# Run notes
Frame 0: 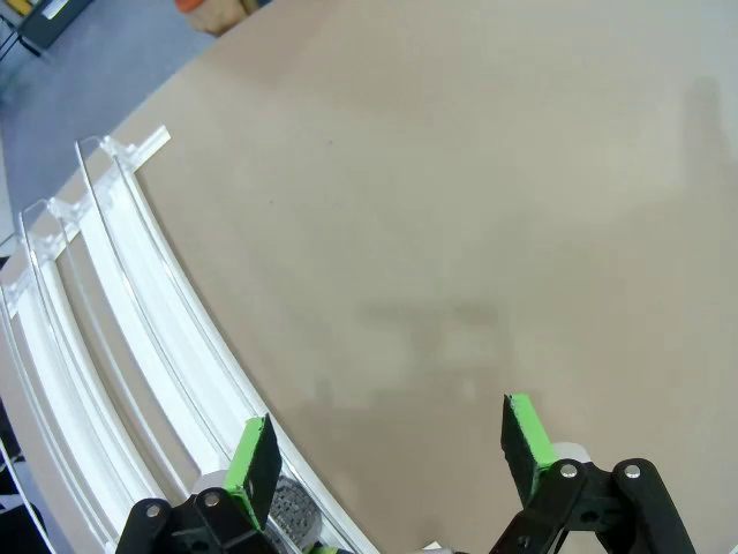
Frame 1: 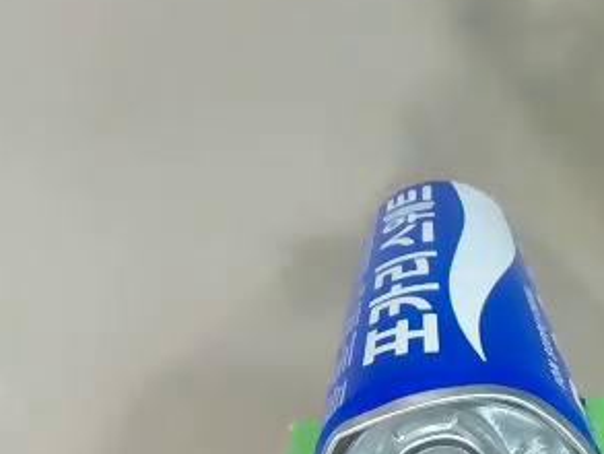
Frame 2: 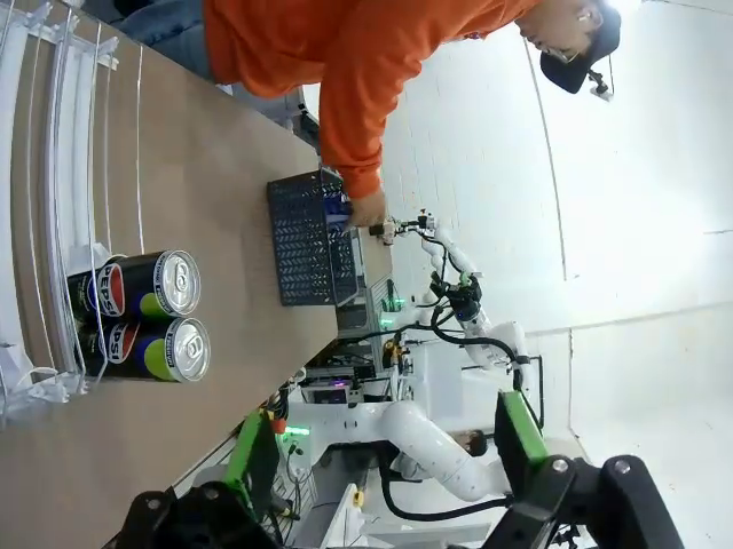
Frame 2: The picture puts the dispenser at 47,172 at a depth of 30.5 centimetres.
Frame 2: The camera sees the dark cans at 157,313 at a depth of 31.2 centimetres.
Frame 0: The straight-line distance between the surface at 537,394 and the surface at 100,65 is 178.8 centimetres.
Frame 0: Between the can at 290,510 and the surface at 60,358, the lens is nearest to the can at 290,510.
